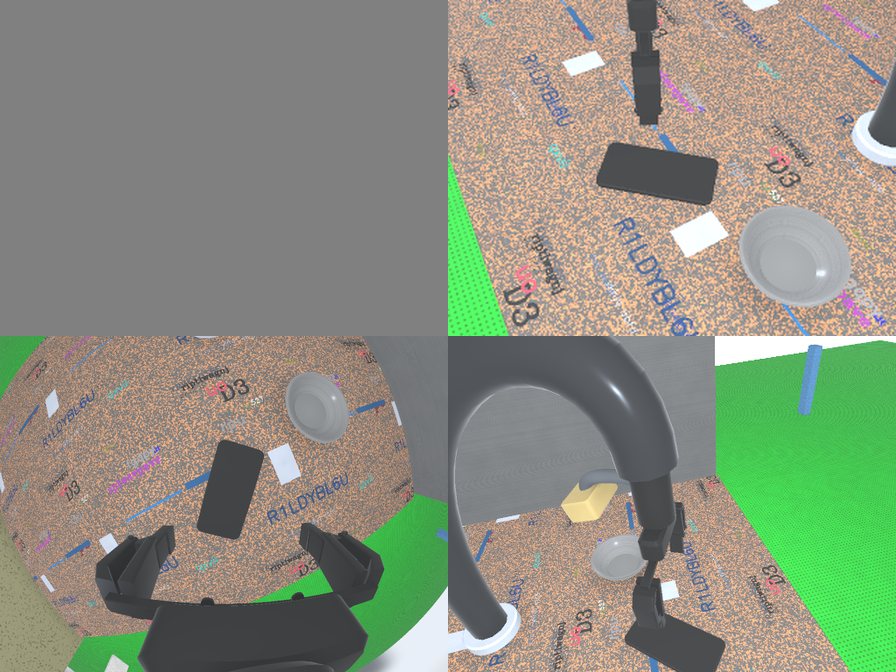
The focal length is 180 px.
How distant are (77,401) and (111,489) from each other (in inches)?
8.01

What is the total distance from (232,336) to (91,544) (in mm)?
490

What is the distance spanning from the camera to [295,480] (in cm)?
29.4

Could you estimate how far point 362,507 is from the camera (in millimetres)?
311

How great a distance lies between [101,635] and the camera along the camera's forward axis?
38.9 cm

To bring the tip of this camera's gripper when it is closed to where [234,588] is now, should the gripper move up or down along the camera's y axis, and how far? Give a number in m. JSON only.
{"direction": "down", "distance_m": 0.146}

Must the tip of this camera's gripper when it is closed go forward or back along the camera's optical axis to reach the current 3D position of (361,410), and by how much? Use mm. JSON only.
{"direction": "forward", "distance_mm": 121}

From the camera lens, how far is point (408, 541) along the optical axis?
110.3 cm

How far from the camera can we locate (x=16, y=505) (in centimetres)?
28.1

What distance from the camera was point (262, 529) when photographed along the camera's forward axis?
313 millimetres

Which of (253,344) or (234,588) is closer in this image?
(253,344)

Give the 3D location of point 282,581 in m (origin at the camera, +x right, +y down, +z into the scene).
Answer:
(0.122, 0.160, 0.343)

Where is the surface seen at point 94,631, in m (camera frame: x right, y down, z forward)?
(-0.423, 0.416, 0.386)

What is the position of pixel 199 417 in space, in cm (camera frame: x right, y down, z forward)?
(-3.9, -13.7, 26.6)

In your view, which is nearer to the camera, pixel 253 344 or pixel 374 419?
pixel 253 344

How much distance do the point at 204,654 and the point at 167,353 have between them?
1.223 feet

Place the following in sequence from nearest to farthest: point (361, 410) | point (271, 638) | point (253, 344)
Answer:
1. point (271, 638)
2. point (253, 344)
3. point (361, 410)

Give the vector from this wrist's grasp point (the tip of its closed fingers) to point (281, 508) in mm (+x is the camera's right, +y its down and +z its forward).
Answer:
(87, -17, 163)

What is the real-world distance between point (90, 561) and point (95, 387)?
1.195ft

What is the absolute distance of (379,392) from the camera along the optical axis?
0.823ft

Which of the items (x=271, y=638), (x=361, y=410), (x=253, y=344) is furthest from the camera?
(x=361, y=410)

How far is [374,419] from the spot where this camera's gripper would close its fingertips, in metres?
0.39

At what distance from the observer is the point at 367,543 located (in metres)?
1.06

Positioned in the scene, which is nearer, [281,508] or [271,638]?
[271,638]

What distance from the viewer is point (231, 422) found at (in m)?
0.27

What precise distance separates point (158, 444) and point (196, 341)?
0.661ft

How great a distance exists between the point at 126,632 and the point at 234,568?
389 mm
